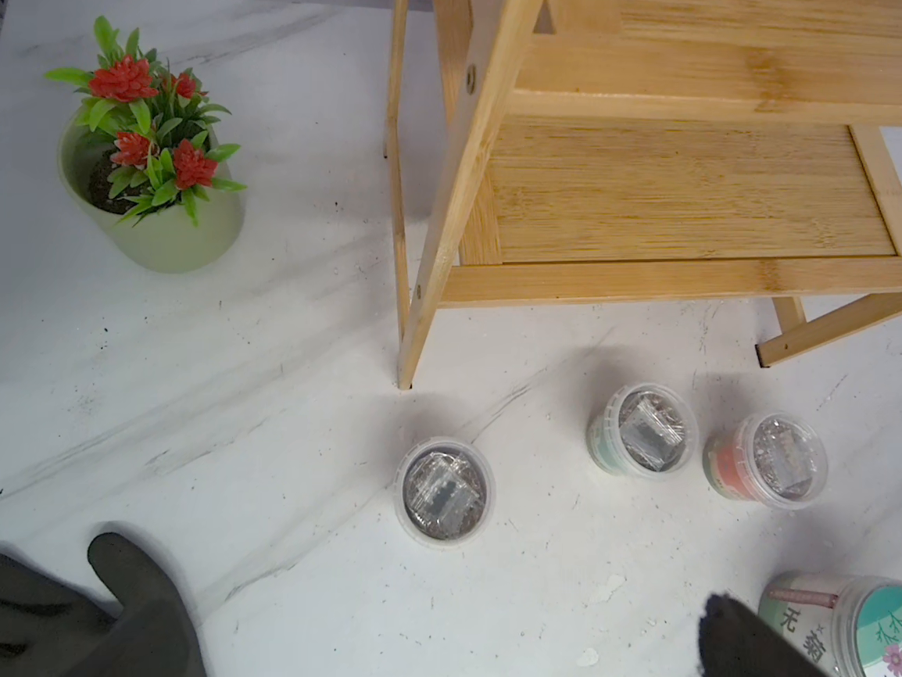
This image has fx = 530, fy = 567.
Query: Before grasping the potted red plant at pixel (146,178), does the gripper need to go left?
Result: yes
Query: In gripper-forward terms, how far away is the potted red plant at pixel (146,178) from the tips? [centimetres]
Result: It's 27.9 cm.
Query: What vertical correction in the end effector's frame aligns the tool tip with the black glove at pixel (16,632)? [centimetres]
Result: Go 21.9 cm down.
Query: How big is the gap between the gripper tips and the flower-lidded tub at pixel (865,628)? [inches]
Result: 15.5 in.
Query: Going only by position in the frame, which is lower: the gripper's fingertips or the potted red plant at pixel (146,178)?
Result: The gripper's fingertips are lower in the frame.
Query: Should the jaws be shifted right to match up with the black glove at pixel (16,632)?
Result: no
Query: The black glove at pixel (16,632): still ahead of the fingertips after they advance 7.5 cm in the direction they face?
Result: yes
